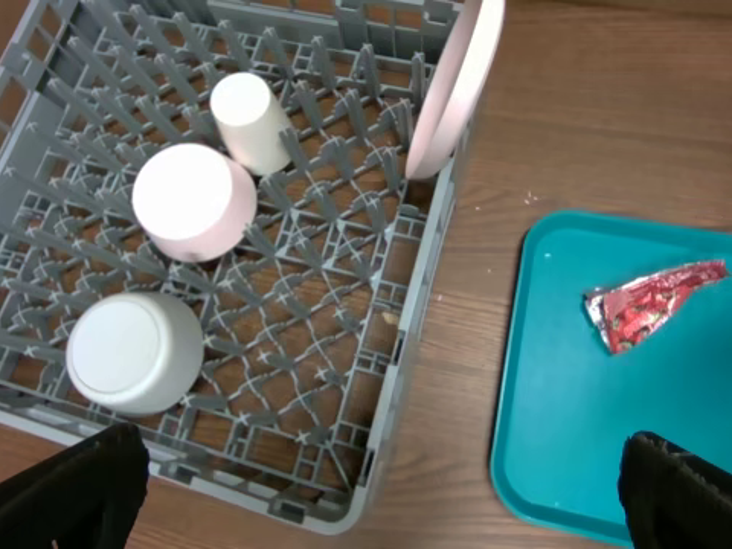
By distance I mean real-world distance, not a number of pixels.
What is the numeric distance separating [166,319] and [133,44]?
382 mm

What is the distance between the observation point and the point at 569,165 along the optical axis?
0.529 metres

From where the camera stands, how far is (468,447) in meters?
0.470

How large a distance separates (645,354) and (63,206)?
0.643 metres

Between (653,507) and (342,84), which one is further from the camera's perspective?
(342,84)

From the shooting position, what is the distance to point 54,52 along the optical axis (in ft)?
1.900

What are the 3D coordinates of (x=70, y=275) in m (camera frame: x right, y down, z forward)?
(-0.323, 0.001, 0.554)

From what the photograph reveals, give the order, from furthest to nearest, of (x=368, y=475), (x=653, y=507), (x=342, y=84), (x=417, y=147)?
1. (x=342, y=84)
2. (x=417, y=147)
3. (x=368, y=475)
4. (x=653, y=507)

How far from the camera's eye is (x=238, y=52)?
1.874ft

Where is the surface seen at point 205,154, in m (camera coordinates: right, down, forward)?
(-0.153, -0.114, 0.479)

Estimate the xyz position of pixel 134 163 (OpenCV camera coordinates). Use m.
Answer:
(-0.259, -0.124, 0.566)

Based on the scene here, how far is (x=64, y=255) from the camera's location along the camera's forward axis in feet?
1.820

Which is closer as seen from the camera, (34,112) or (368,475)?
(368,475)

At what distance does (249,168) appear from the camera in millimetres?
524

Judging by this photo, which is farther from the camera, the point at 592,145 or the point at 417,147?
the point at 592,145

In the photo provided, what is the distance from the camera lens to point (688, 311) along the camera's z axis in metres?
0.473

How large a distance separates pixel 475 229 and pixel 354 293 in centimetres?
14.5

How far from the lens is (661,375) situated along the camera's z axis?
0.462 m

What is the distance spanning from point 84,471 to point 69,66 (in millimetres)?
662

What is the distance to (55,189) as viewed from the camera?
562 mm

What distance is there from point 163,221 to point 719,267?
0.530 meters

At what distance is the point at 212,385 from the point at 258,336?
0.065 metres

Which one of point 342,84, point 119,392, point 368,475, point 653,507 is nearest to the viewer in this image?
point 653,507
